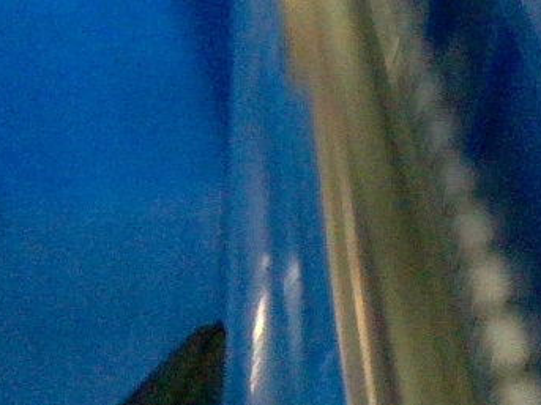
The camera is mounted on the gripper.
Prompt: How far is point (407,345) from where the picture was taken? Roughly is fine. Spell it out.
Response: thirty-three centimetres

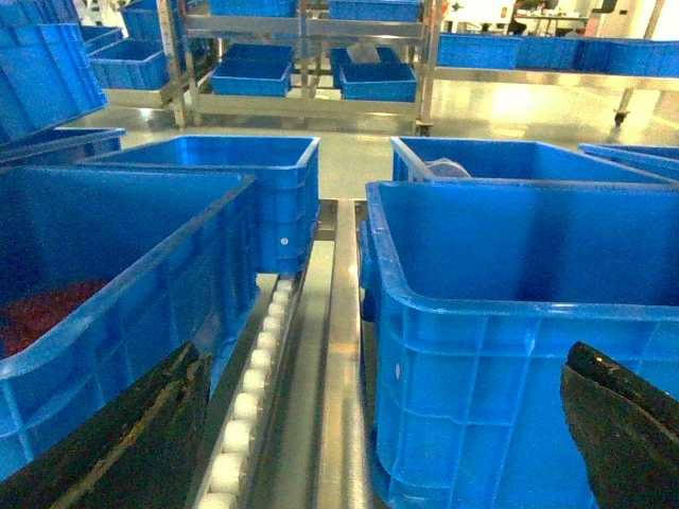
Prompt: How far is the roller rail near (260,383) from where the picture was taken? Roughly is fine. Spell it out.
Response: forty-three centimetres

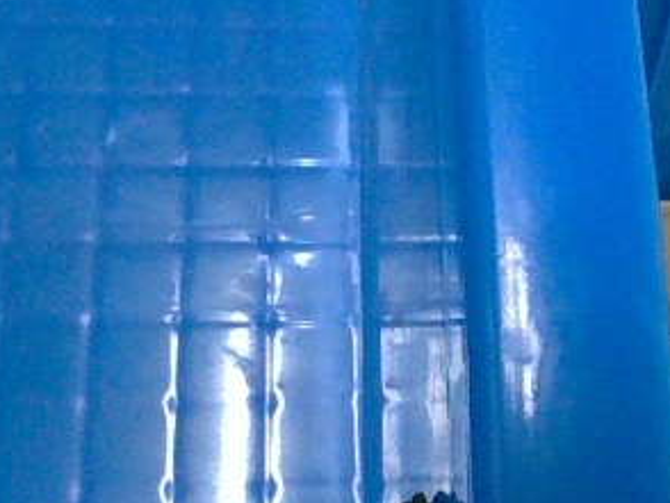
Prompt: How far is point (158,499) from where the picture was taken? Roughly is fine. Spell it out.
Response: twenty-two centimetres

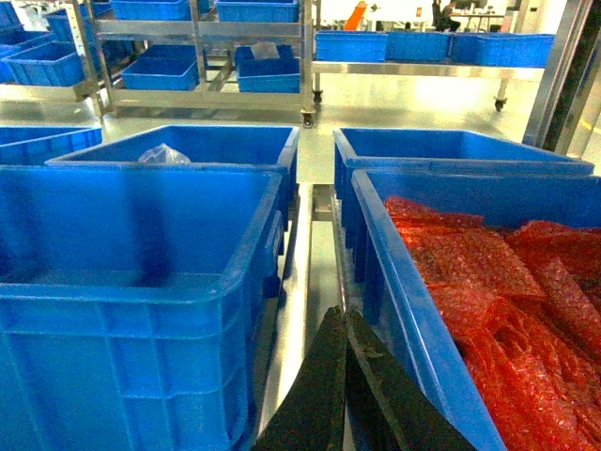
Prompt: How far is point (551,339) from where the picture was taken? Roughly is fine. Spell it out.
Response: thirty-two centimetres

